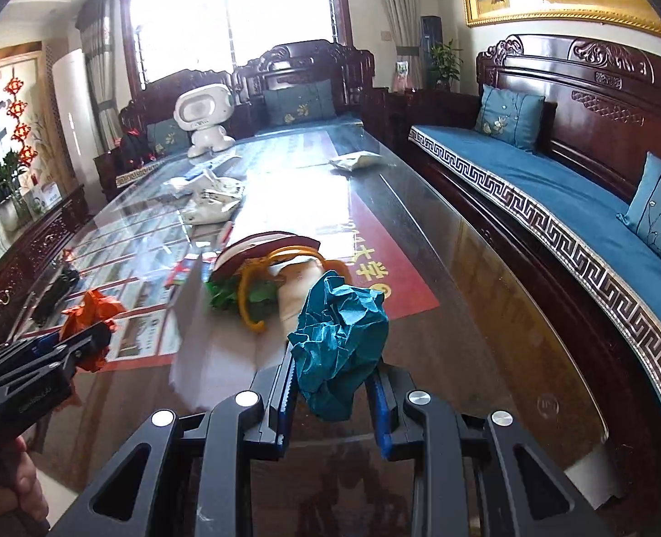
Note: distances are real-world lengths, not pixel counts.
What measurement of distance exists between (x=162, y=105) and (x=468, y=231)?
2.523 metres

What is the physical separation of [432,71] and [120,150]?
2.413 m

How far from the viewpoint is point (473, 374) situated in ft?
0.671

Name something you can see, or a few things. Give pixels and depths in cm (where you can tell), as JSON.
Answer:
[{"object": "crumpled teal paper ball", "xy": [340, 335], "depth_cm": 9.4}, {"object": "blue-cushioned wooden bench", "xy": [581, 226]}]

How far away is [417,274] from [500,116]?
57.62 inches

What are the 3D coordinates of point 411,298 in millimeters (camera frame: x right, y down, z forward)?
(85, 31, 285)

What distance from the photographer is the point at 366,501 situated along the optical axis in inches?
5.42

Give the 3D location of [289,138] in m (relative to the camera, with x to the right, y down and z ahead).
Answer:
(-0.165, -0.521, 1.029)

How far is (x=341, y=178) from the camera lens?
1.917 ft

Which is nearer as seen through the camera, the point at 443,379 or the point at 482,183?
the point at 443,379

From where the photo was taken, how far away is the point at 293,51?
1716 mm

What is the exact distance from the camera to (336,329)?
0.098 m

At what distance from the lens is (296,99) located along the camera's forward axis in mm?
1836

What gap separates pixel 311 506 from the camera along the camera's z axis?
13.7 centimetres

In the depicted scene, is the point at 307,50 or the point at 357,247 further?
the point at 307,50

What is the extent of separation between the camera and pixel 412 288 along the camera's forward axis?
297 mm

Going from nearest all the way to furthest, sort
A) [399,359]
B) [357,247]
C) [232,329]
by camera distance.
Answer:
[399,359]
[232,329]
[357,247]

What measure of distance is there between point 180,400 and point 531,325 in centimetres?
35.3
